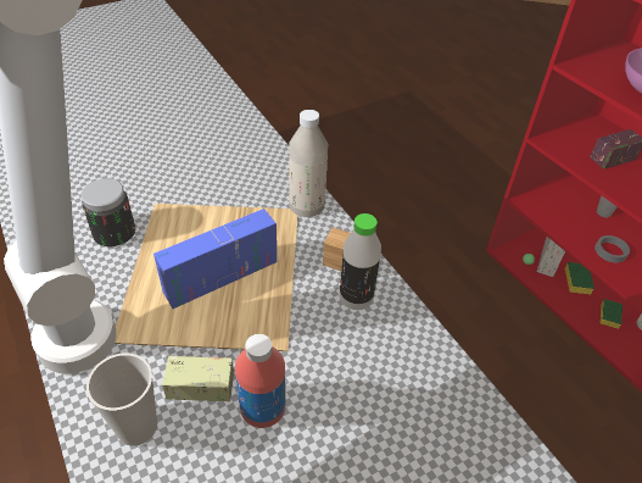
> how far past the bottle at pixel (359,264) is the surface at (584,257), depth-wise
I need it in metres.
1.05
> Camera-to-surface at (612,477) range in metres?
1.68
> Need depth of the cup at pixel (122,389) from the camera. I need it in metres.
0.74
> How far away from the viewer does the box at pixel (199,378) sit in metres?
0.77
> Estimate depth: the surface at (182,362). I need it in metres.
0.78
